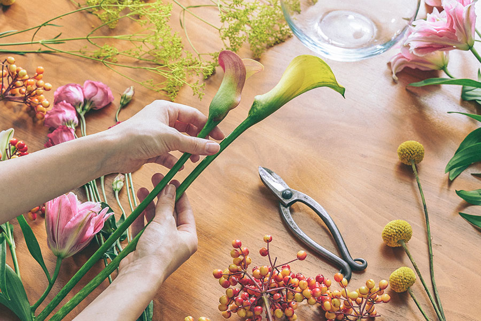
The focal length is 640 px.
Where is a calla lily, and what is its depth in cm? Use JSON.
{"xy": [294, 85], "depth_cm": 71.6}
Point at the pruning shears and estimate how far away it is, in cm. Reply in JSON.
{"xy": [286, 215], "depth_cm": 79.6}
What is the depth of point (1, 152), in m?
0.767
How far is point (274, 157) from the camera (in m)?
0.856
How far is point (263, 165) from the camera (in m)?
0.849
